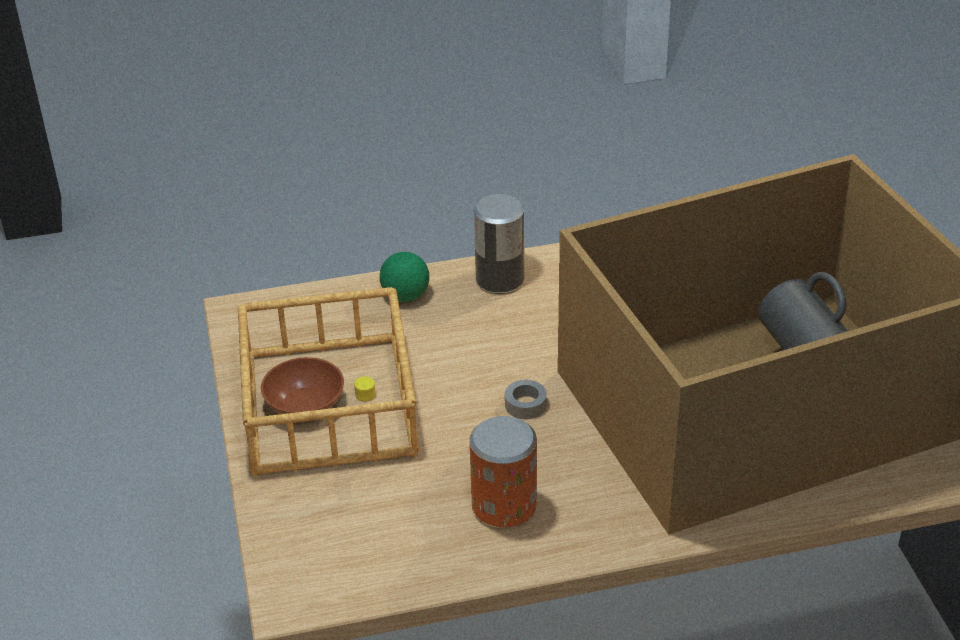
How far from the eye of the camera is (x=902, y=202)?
5.880ft

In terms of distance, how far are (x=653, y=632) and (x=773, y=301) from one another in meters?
0.944

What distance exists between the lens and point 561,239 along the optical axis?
176.6 centimetres

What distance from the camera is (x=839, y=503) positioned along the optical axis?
171.8 centimetres

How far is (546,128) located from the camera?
3861 mm

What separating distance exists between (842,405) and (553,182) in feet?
6.759

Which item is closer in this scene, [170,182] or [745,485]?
[745,485]

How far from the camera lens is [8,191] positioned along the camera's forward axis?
3449mm

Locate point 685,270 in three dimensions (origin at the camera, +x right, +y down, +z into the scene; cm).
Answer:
(25.4, -6.1, 186.9)

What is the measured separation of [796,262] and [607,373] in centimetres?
35.5

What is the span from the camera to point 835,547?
8.998 feet

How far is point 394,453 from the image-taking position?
1.780 meters

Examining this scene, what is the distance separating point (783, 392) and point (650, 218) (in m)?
0.294

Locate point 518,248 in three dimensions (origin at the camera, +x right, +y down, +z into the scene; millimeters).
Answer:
(51, -94, 1989)

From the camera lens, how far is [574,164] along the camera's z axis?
373.0cm

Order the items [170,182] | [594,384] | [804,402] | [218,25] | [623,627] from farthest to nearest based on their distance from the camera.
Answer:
[218,25] > [170,182] > [623,627] > [594,384] > [804,402]

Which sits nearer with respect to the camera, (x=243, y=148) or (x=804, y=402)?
(x=804, y=402)
